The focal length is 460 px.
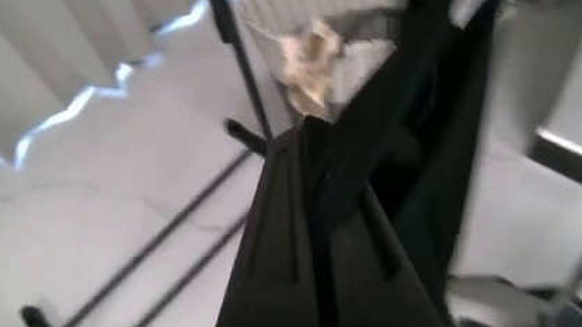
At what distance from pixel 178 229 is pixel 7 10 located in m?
0.731

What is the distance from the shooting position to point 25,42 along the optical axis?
122.1 centimetres

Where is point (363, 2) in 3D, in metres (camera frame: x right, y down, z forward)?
(0.171, -0.382, 1.077)

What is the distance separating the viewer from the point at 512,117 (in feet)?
4.018

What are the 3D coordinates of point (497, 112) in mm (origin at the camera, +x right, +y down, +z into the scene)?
(546, -135, 1239)

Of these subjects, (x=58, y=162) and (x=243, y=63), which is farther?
(x=58, y=162)

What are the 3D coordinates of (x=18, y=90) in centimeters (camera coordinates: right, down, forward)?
(-79.8, -21.4, 127.9)

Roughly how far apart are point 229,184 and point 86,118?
0.578 metres

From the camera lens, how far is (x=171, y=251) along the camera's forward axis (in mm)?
1144

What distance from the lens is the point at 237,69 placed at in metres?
1.482

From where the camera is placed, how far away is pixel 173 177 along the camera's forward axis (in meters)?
1.274

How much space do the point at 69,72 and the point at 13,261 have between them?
0.586 m

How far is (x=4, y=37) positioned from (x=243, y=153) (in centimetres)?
71.5

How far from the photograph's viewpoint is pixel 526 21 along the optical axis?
140.9cm

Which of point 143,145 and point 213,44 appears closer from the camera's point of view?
point 143,145

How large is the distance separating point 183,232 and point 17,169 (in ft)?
2.027

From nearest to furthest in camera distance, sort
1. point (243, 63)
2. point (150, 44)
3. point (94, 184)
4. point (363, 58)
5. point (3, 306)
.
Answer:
1. point (363, 58)
2. point (243, 63)
3. point (3, 306)
4. point (94, 184)
5. point (150, 44)

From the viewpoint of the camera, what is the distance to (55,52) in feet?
4.281

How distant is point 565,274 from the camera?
99.0 centimetres

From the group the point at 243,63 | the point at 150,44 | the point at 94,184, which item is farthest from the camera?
the point at 150,44

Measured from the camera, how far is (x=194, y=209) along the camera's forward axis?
120.4 centimetres

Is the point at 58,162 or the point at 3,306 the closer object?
the point at 3,306

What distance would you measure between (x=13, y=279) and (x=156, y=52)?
0.845m
